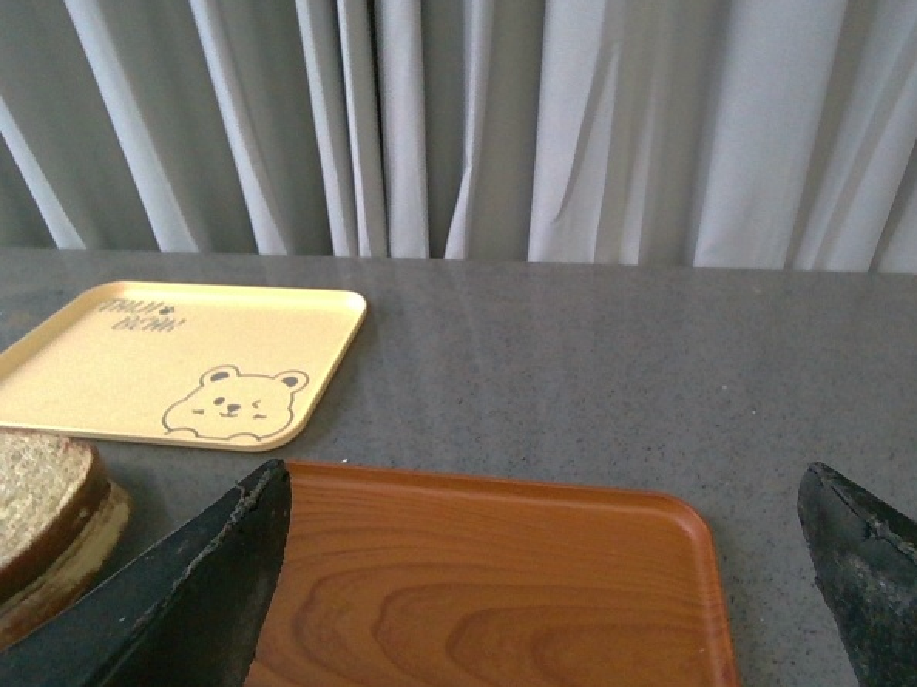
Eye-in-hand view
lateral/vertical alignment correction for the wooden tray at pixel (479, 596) Move 17 millimetres to the left and 231 millimetres down.
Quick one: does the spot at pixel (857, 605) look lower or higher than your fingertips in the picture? The spot at pixel (857, 605) is lower in the picture.
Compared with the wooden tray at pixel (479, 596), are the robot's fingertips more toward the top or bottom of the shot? The robot's fingertips are closer to the top edge than the wooden tray at pixel (479, 596).
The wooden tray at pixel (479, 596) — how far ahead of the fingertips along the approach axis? 153 millimetres more.
